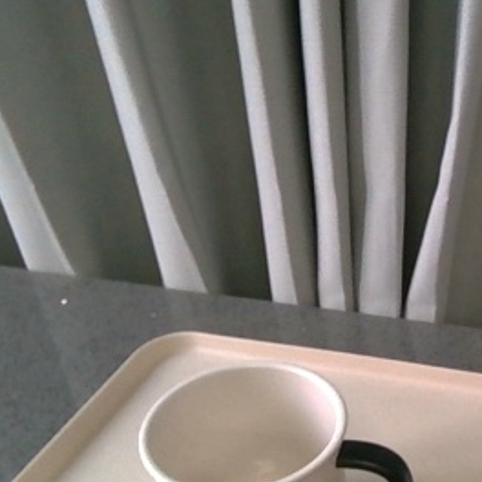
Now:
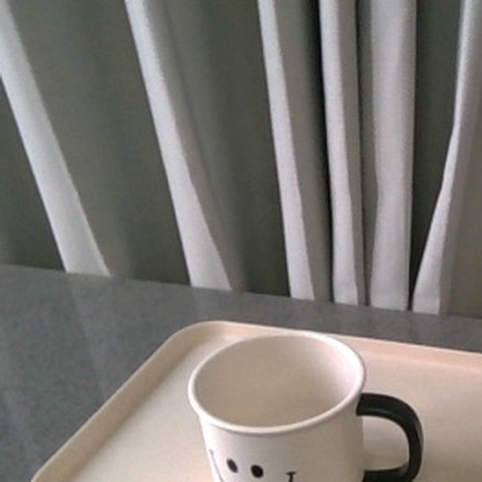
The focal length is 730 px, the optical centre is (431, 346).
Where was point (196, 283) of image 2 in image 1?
[169, 284]
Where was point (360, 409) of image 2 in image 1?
[341, 461]
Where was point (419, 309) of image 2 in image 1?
[412, 316]
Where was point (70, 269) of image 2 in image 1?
[31, 266]
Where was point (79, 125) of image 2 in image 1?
[33, 109]
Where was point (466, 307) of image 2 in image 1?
[465, 314]
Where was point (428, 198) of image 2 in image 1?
[423, 195]
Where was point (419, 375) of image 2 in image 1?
[411, 397]
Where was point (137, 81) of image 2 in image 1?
[97, 60]
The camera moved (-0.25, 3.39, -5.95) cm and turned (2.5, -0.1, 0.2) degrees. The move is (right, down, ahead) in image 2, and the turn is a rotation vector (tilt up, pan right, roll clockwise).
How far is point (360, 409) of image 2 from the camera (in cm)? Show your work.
Same point in image 1: (341, 461)
Lens distortion: small
Without the rotation = (341, 461) rotated by (-2.5, 0.1, -0.2) degrees = (342, 494)
Shift in y = 494 - 409 = 85 px
Pixels from centre = 494 - 346 = 148 px
Depth = (focal length · move down - pixels from centre · move ahead) / shift = (730 · 3.39 - 148 · (-5.95)) / 85 = (2474.7 - (-880.6)) / 85 = 3355.3 / 85 = 39.5 cm
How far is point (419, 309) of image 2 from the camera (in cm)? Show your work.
Same point in image 1: (412, 316)
Lens distortion: small
Without the rotation = (412, 316) rotated by (-2.5, 0.1, -0.2) degrees = (413, 348)
Shift in y = 348 - 309 = 39 px
Pixels from centre = 348 - 346 = 2 px
Depth = (focal length · move down - pixels from centre · move ahead) / shift = (730 · 3.39 - 2 · (-5.95)) / 39 = (2474.7 - (-11.9)) / 39 = 2486.6 / 39 = 63.8 cm
